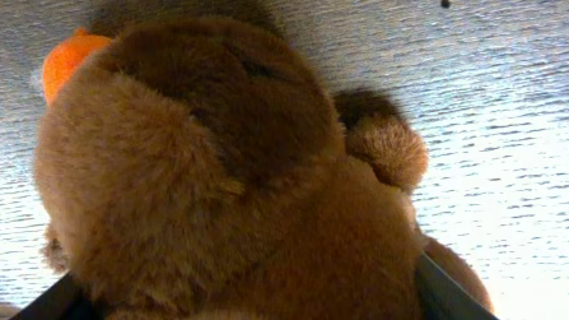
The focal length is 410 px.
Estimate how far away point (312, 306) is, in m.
0.066
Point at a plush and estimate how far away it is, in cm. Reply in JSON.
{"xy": [228, 203], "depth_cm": 6.8}
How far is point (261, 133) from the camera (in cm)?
7.4
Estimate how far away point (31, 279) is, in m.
0.153
